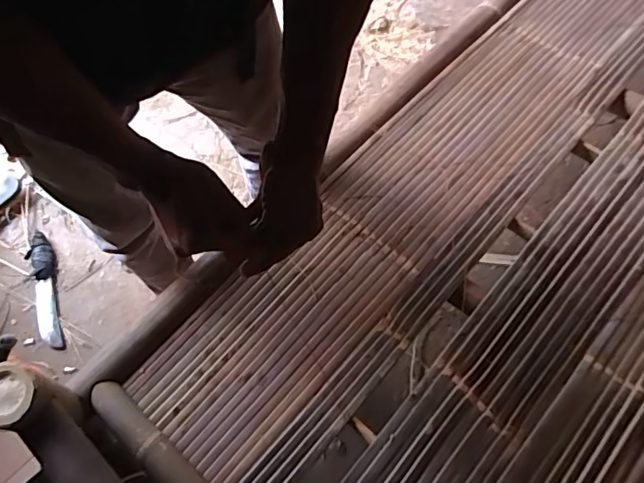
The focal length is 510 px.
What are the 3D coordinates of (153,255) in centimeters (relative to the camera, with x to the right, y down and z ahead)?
(-29.1, 2.3, 84.3)

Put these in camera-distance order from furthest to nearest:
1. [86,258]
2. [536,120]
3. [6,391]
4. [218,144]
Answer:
[218,144] → [86,258] → [536,120] → [6,391]

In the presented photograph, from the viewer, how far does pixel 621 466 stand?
2.341 ft

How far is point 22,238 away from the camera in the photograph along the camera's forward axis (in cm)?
116.6

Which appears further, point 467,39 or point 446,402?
point 467,39

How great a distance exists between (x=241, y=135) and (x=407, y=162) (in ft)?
1.06

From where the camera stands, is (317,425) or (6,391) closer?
(6,391)

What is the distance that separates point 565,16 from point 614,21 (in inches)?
3.75

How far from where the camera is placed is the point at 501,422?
0.73 meters

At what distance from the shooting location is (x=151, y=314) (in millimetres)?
762

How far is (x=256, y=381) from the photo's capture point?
2.427 feet

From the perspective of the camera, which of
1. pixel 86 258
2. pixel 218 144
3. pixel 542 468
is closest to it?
pixel 542 468

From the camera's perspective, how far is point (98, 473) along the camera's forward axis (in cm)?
54.2

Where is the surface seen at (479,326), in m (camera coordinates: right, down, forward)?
(0.227, 0.126, 0.793)

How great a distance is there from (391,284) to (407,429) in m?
0.21

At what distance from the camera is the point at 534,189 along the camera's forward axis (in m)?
0.92

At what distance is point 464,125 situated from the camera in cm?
99.5

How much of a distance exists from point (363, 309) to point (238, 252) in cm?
33.3

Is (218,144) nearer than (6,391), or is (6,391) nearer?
(6,391)

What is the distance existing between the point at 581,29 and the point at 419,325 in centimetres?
74.9

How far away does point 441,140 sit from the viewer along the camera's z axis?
0.97m

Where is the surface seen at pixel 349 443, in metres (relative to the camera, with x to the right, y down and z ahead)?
(0.048, 0.397, 1.021)

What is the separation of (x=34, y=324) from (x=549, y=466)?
3.287 feet
